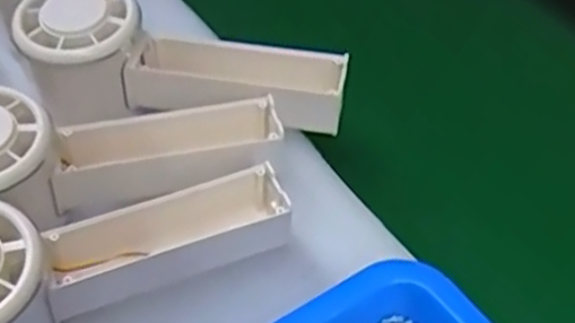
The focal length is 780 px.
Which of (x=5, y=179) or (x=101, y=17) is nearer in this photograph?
(x=5, y=179)

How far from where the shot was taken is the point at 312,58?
355mm

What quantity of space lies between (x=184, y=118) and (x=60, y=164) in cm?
5.8

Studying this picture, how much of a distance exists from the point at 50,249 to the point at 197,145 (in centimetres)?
7.8

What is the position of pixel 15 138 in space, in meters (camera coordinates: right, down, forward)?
(-0.105, -0.009, 0.295)

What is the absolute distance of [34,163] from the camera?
11.66 inches

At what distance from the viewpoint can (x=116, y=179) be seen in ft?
1.072

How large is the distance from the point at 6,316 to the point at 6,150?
0.070 metres

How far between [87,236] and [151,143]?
1.97 inches

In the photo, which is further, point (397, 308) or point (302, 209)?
point (302, 209)

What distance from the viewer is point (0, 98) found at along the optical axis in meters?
0.313

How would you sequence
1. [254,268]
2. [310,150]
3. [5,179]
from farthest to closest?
[310,150] → [254,268] → [5,179]

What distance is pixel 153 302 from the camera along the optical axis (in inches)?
12.32

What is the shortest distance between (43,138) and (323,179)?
13.0 cm

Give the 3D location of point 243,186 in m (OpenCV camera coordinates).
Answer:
(-0.018, 0.010, 0.322)

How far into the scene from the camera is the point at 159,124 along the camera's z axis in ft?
1.088

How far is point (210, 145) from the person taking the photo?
336mm

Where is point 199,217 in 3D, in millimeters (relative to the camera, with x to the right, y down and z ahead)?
(-36, 23, 321)

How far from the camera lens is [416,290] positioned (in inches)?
11.98

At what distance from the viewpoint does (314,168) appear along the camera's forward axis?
14.21 inches

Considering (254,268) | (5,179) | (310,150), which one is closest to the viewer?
(5,179)

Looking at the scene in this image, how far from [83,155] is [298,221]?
0.100 metres

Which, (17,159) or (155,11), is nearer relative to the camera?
(17,159)
